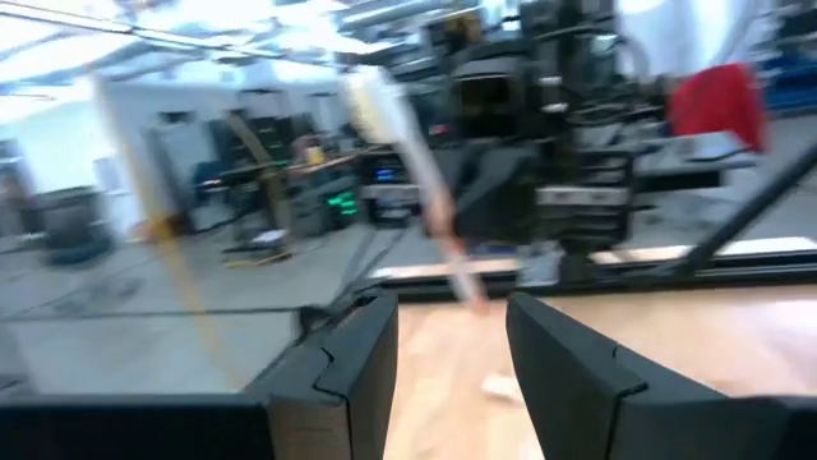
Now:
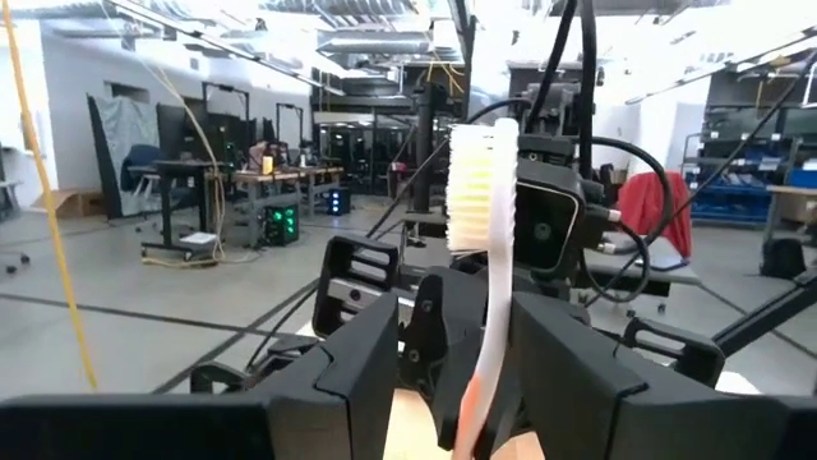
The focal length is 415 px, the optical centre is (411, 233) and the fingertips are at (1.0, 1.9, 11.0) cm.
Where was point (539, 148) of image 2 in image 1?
[499, 51]
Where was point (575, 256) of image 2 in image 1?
[540, 124]
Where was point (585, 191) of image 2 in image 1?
[526, 71]
